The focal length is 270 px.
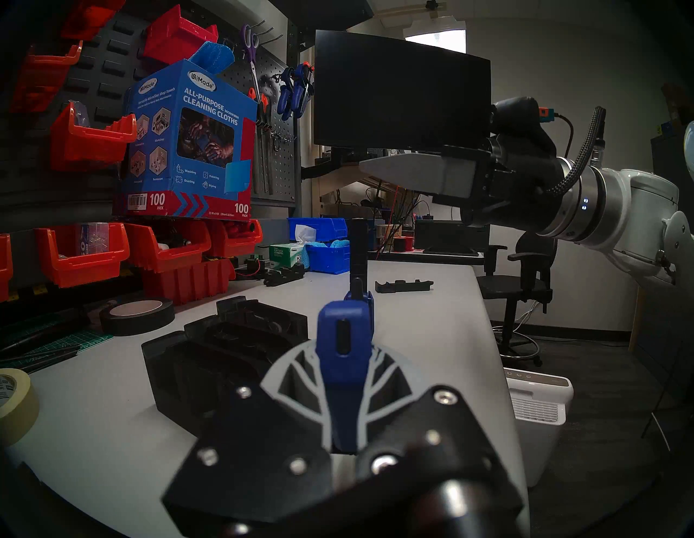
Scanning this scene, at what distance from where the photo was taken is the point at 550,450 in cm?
73.3

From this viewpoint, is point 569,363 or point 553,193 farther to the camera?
point 569,363

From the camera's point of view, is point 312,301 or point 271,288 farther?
point 271,288

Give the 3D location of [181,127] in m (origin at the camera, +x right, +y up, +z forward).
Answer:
(-0.240, 0.209, 0.344)

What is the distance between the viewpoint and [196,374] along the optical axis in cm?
16.2

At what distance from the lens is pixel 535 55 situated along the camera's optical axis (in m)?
1.914

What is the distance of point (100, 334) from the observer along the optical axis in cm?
31.5

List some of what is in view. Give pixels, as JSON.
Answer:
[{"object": "braided black cable", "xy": [579, 158]}]

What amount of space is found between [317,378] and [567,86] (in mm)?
3199

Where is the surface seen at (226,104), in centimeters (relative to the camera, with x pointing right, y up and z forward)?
(-20.4, 28.4, 41.1)

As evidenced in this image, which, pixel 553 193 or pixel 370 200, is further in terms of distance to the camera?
pixel 370 200

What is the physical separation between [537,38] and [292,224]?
9.913 feet

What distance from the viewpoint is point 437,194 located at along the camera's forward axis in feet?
0.583

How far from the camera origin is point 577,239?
21.4 centimetres

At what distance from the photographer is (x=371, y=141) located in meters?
0.785

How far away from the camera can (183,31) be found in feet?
1.219

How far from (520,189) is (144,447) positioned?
33.6 centimetres

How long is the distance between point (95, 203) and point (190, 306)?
0.858 ft
